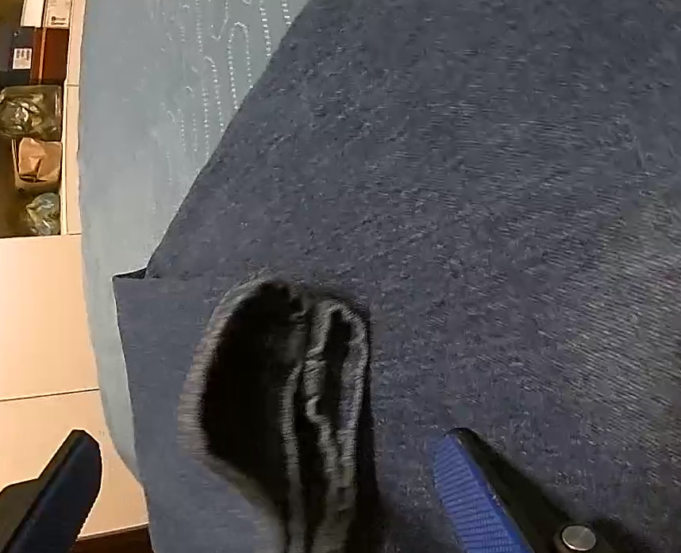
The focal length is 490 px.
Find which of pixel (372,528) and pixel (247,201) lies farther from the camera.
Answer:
pixel (247,201)
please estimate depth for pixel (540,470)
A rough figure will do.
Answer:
10 cm
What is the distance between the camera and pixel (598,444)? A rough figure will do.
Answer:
9 cm
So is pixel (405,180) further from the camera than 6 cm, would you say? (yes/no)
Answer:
yes
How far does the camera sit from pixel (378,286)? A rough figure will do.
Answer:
14 cm
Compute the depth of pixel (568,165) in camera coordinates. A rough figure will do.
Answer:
10 cm
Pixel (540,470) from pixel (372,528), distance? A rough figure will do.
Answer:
7 cm
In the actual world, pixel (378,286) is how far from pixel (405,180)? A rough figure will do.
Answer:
3 cm
